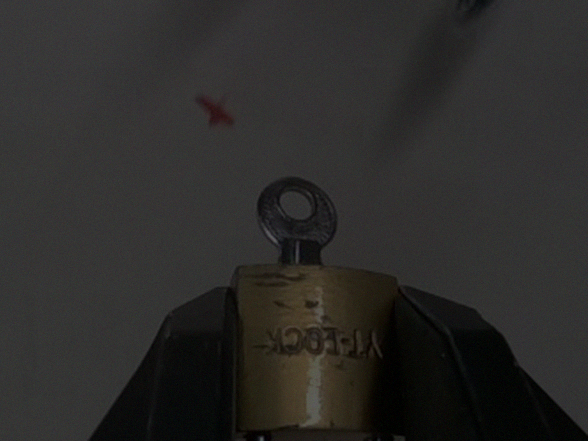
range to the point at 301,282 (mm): 97
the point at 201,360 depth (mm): 78
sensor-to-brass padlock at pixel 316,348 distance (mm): 93
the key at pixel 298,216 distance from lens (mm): 113
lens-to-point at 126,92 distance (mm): 211
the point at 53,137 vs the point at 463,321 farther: point at 53,137
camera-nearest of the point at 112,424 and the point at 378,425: point at 112,424
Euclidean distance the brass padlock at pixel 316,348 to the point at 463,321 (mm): 19
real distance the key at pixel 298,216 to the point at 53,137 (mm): 113
